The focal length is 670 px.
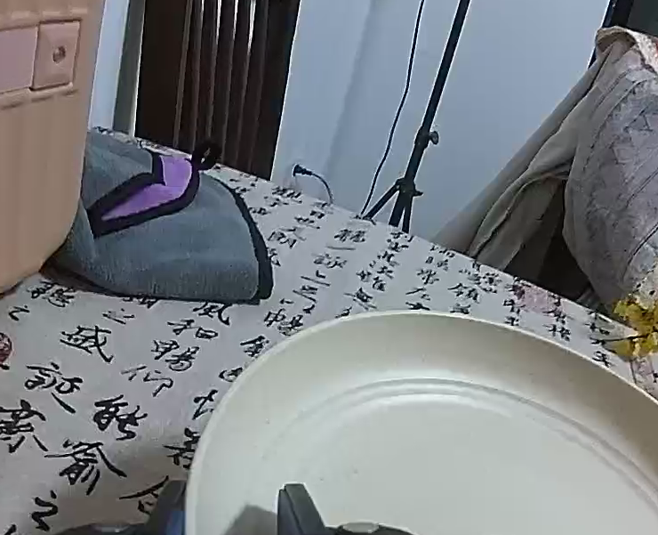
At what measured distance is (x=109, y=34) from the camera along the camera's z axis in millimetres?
615

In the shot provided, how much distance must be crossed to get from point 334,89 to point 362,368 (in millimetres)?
1468

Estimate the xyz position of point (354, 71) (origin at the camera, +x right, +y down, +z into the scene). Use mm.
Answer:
(75, -514, 1701)

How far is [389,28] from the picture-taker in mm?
1626

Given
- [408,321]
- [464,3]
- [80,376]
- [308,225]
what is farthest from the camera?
[464,3]

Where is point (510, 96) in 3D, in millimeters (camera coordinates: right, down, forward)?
(470, -439, 1625)

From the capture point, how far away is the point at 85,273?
0.336 m

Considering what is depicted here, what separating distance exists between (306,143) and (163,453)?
4.416ft

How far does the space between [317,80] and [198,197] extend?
3.441 feet

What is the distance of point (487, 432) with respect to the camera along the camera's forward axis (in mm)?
224

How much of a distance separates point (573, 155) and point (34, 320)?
904 millimetres

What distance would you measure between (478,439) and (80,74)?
0.229 m

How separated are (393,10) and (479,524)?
1597 millimetres

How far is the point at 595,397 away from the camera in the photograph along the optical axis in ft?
0.770

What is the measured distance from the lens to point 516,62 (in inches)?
62.70

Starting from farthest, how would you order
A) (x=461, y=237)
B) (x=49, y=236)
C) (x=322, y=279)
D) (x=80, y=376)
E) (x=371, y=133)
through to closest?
(x=371, y=133), (x=461, y=237), (x=322, y=279), (x=49, y=236), (x=80, y=376)

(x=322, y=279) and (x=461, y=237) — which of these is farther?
(x=461, y=237)

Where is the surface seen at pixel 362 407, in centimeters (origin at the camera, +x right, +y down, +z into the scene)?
(1.1, 4.5, 21.3)

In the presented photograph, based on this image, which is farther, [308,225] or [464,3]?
[464,3]

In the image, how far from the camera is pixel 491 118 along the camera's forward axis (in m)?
1.635

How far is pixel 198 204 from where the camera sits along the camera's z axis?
0.457 metres

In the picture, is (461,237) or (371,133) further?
(371,133)

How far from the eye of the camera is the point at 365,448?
201mm
